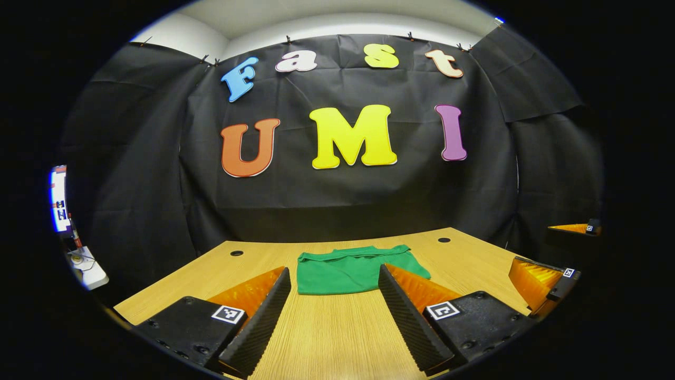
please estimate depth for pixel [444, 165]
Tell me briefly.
Seen from the camera, pixel [444, 165] lies at a depth of 64.7 cm.
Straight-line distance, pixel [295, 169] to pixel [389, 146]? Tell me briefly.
Pixel [295, 169] and pixel [389, 146] sit about 38.7 cm from each other.
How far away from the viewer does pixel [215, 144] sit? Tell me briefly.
Pixel [215, 144] sits 61.1 cm from the camera.
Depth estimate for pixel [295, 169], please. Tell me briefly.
Pixel [295, 169] sits 63.1 cm from the camera.
